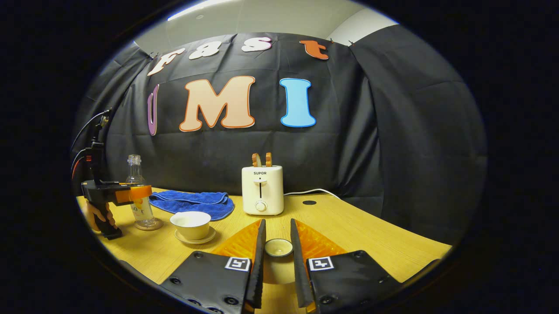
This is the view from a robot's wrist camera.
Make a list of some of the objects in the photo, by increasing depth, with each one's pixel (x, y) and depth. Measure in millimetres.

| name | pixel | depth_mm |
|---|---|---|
| white toaster | [262, 189] | 403 |
| blue towel | [218, 205] | 453 |
| orange letter | [234, 95] | 598 |
| blue letter | [298, 114] | 639 |

